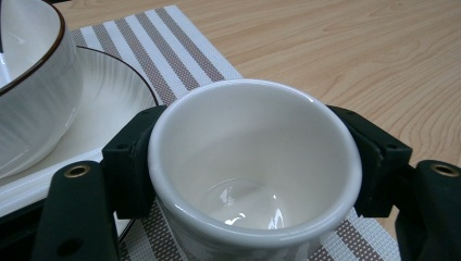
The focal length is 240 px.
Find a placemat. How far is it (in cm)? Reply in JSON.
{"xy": [154, 39], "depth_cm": 23.5}
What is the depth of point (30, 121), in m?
0.099
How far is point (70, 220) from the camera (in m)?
0.054
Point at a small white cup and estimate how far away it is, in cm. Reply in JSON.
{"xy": [254, 166], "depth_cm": 12.0}
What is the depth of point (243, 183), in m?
0.126
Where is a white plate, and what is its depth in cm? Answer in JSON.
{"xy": [117, 92], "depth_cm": 16.8}
